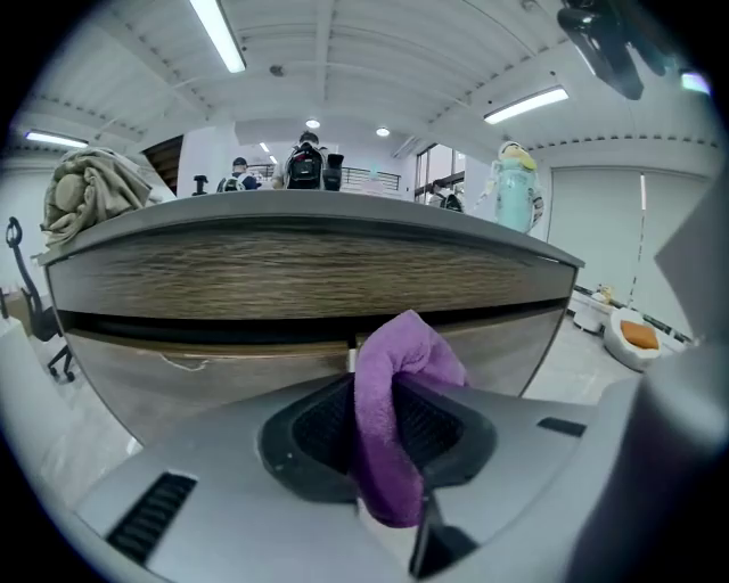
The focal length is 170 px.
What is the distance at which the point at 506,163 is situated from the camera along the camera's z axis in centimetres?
23.0

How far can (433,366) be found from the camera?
111 millimetres

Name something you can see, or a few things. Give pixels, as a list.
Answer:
- worktop (308,268)

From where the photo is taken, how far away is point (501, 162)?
0.778 feet

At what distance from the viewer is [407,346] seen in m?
0.10

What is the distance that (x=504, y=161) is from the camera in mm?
234

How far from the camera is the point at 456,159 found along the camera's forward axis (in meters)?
4.39

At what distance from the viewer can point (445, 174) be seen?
16.011ft

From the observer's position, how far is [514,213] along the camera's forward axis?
0.25 m
